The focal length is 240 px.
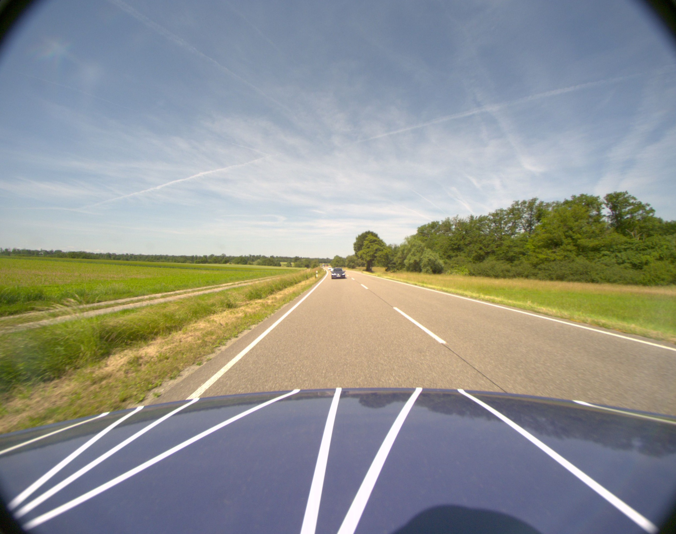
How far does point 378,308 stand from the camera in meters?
9.19

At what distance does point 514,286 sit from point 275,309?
89.6 ft

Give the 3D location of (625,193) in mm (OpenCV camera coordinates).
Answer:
(65213, -17290, 54095)

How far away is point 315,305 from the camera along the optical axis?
10.5 m

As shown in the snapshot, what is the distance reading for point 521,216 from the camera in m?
69.4

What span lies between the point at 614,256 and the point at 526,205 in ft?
89.9

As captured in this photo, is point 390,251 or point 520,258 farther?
point 390,251

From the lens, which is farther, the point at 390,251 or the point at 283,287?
the point at 390,251

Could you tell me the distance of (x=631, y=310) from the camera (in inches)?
543

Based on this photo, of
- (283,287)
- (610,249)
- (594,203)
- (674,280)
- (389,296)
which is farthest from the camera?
(594,203)

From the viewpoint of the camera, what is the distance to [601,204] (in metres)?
52.3

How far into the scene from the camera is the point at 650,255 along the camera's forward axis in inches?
1559

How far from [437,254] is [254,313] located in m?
68.4

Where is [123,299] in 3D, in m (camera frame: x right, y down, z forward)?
(-11.29, 1.55, 12.43)

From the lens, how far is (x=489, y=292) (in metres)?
22.8

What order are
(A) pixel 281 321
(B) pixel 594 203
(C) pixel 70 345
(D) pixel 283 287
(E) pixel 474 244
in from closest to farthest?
(C) pixel 70 345
(A) pixel 281 321
(D) pixel 283 287
(B) pixel 594 203
(E) pixel 474 244

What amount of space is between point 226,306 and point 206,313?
1247 millimetres

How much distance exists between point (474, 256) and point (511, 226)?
12.3m

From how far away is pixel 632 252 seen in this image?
42214 mm

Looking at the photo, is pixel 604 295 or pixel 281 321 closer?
pixel 281 321

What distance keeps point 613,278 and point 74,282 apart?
7045 centimetres

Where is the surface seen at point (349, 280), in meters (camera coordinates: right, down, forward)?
(1.18, 1.25, 28.15)

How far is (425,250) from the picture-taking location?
7409cm
